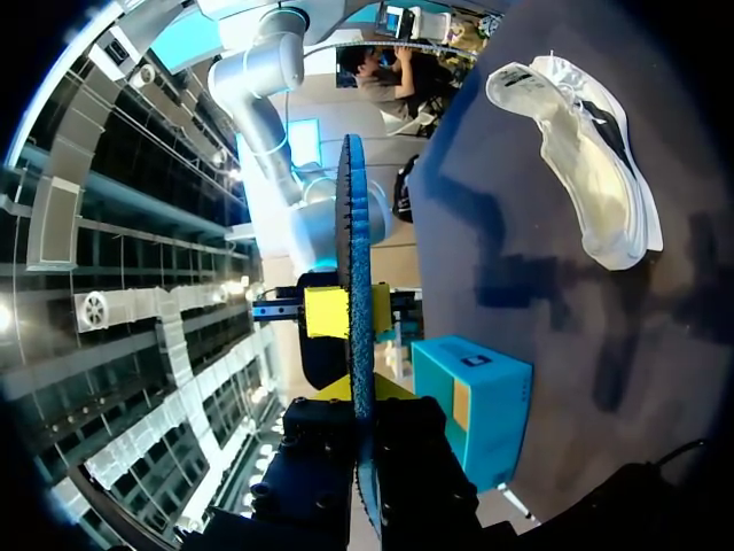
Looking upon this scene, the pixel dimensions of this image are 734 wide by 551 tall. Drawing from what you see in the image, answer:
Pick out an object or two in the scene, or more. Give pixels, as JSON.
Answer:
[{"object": "insole", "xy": [353, 264]}]

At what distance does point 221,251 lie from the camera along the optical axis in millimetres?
5807

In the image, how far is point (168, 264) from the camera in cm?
389.0

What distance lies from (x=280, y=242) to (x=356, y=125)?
1328mm

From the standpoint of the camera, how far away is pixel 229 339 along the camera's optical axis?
5659 millimetres

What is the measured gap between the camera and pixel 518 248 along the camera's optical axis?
37.9cm

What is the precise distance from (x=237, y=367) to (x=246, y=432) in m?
1.894

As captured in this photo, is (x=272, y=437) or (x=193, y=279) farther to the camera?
(x=272, y=437)

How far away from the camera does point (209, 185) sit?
4.941 meters

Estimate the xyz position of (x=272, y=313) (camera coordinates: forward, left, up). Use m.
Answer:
(0.181, 0.073, -0.026)

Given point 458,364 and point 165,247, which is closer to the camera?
point 458,364

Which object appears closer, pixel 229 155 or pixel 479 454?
pixel 479 454

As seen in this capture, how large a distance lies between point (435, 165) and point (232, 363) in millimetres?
6205

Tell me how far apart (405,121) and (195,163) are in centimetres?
552.8

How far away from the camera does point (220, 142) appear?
15.737ft

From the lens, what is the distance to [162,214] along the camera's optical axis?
3.402 meters

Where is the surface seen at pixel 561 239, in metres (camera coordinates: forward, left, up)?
(0.270, -0.292, 0.062)

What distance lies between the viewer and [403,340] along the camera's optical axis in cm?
203.4
